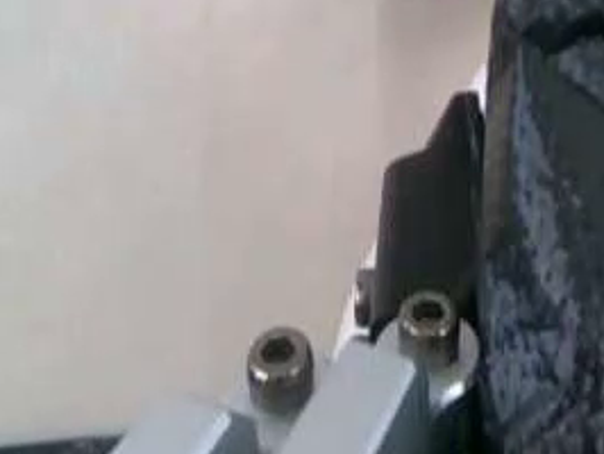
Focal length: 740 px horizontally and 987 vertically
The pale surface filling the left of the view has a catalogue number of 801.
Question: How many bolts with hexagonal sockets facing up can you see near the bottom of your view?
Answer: Two

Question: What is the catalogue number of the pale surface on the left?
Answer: The pale surface's catalogue number is 801.

Question: Tell me the distance from the viewpoint to the point at (178, 298). Answer in cm.
Answer: about 49 centimetres

Question: Is the point at (278, 160) less than 28 centimetres out from the lens?
Answer: no

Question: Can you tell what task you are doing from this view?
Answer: No, the task isn't clear

Question: What's the depth to the spot at (566, 273)? Answer in cm.
Answer: about 8 centimetres

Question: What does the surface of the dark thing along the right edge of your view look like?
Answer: Mottled, with pale bluish-grey patches

